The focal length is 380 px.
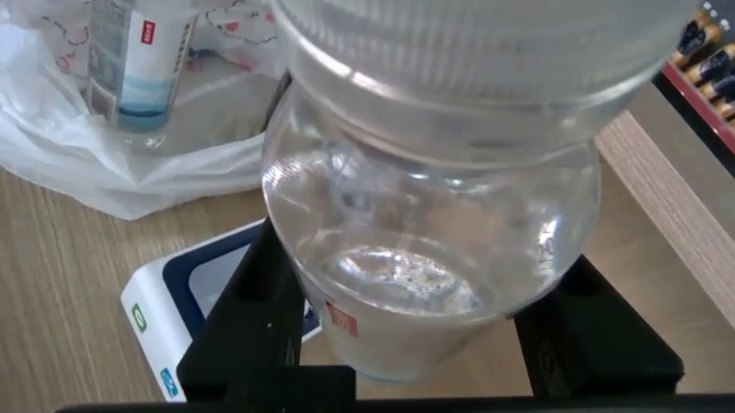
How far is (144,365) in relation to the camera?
0.775ft

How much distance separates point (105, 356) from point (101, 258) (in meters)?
0.07

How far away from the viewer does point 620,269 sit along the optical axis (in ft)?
1.21

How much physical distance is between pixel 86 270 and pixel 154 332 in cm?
7.0

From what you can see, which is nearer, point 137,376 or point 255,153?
point 137,376

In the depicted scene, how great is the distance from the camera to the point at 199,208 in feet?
1.02

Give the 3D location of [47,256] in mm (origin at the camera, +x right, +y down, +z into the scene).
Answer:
(-206, 32, 241)

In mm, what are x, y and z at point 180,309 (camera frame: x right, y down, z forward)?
(-112, 62, 225)

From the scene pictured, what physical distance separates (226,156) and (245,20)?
0.21 m

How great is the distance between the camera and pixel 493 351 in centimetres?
40.2

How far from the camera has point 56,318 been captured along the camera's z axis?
0.23 metres

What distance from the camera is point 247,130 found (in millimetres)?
387

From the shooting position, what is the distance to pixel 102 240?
10.33 inches

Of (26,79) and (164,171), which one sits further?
(164,171)

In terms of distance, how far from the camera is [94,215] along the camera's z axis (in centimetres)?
26.9

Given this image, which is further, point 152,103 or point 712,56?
point 712,56

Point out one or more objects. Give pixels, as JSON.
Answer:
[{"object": "scanner", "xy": [213, 316]}, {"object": "water bottle", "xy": [431, 240]}]

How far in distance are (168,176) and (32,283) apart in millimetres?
102
